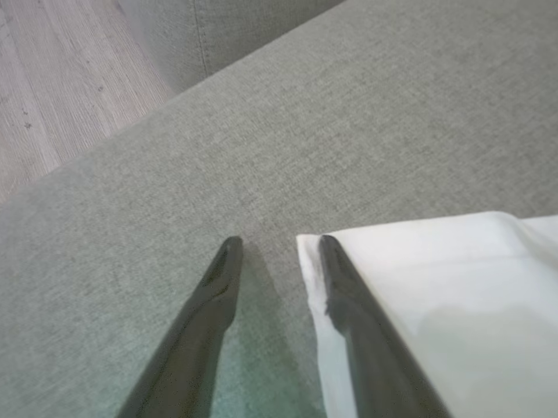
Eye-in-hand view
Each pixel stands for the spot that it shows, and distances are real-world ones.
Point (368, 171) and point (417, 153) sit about 3 centimetres from each other.
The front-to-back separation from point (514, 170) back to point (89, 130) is 43 centimetres.
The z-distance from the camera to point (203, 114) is 16 centimetres.
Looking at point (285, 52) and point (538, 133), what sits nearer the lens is point (538, 133).
